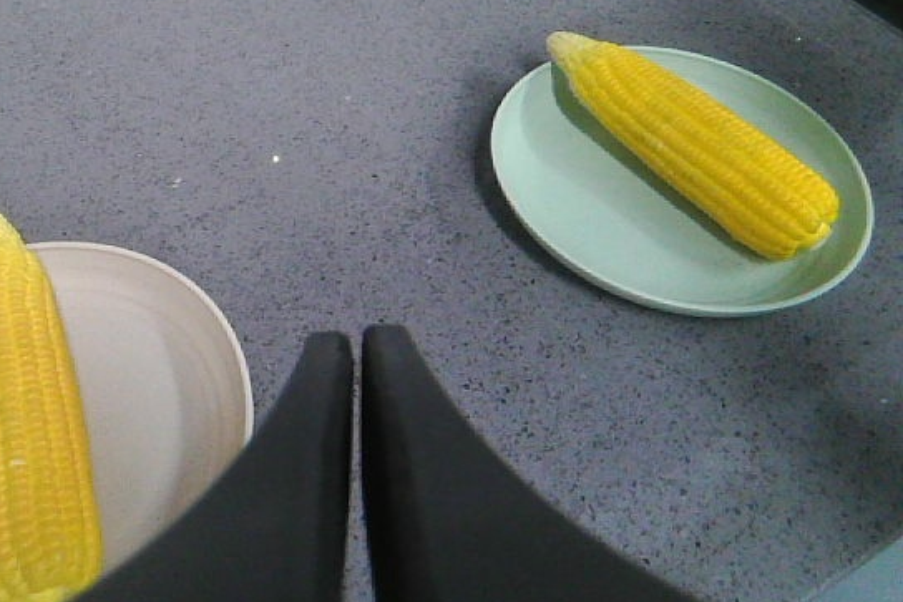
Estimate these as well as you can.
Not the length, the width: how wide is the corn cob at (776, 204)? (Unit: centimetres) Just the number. 4.8
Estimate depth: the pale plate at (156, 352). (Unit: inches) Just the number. 15.0
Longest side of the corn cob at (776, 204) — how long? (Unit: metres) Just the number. 0.185
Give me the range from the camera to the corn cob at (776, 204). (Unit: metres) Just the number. 0.405
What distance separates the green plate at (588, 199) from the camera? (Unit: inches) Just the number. 17.4
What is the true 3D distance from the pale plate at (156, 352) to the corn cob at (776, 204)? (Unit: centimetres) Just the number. 30.7
